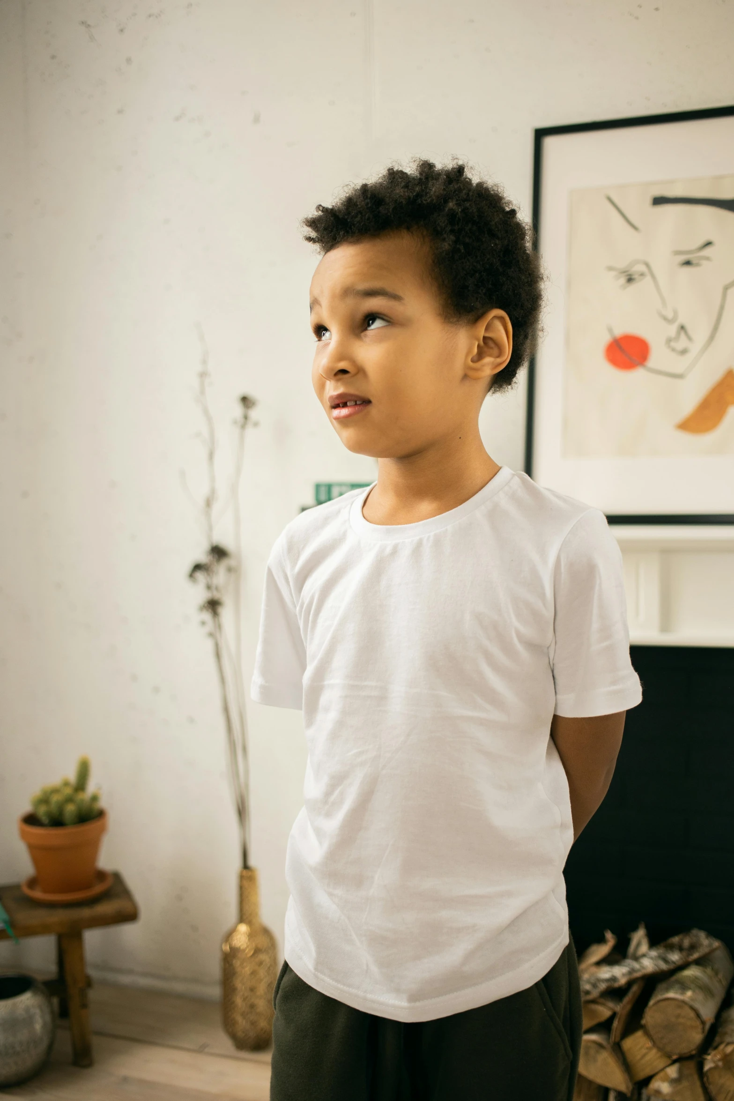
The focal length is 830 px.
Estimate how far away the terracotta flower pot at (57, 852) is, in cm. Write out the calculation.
Opposite edges: (18, 824), (107, 824)
True span: about 19.6 cm
Span in the image = 107 - 18 = 89 px
Depth = focal length * true span / span in the image = 830 * 19.6 / 89 = 182.8 cm
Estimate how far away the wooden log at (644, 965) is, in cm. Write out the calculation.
Opposite edges: (580, 990), (718, 939)
True span: about 26.5 cm
Span in the image = sqrt((718 - 580)^2 + (990 - 939)^2) = 147 px
Depth = focal length * true span / span in the image = 830 * 26.5 / 147 = 149.6 cm
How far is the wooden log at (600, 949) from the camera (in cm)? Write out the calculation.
Opposite edges: (578, 970), (615, 935)
True span: about 9.7 cm
Span in the image = sqrt((615 - 578)^2 + (970 - 935)^2) = 51 px
Depth = focal length * true span / span in the image = 830 * 9.7 / 51 = 157.9 cm
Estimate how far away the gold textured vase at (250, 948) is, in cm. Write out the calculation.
Opposite edges: (250, 867), (250, 1051)
True span: about 39.3 cm
Span in the image = 1051 - 867 = 184 px
Depth = focal length * true span / span in the image = 830 * 39.3 / 184 = 177.3 cm
